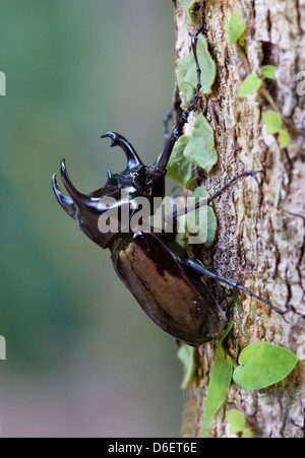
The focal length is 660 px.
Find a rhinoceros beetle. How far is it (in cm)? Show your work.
Pixel: (153, 250)
Opposite edges: (110, 134), (195, 344)
Size in pixels = √((195 - 110)² + (344 - 134)²) = 227 px
Real size ≈ 5.2 cm
Distance = focal length · real size / size in pixels = 660 · 5.2 / 227 = 15.1 cm
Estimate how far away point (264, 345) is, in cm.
13.2
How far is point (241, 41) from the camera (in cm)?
12.8
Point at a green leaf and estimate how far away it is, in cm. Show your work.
Pixel: (218, 384)
Opposite edges: (206, 436), (231, 322)
Size in pixels = √((231 - 206)² + (436 - 322)²) = 117 px
Real size ≈ 2.5 cm
Distance = focal length · real size / size in pixels = 660 · 2.5 / 117 = 14.1 cm
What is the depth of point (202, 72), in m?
0.14
